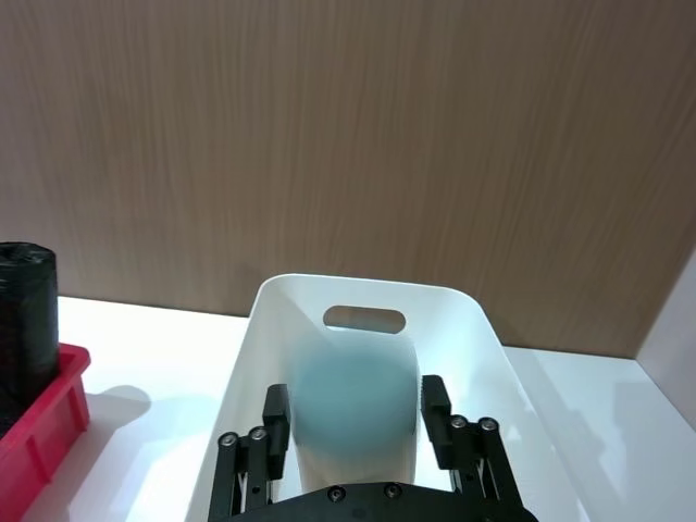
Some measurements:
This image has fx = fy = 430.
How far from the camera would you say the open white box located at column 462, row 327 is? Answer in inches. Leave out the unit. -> 15.1
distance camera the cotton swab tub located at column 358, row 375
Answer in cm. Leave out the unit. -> 14.8
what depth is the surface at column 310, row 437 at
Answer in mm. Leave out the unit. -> 143
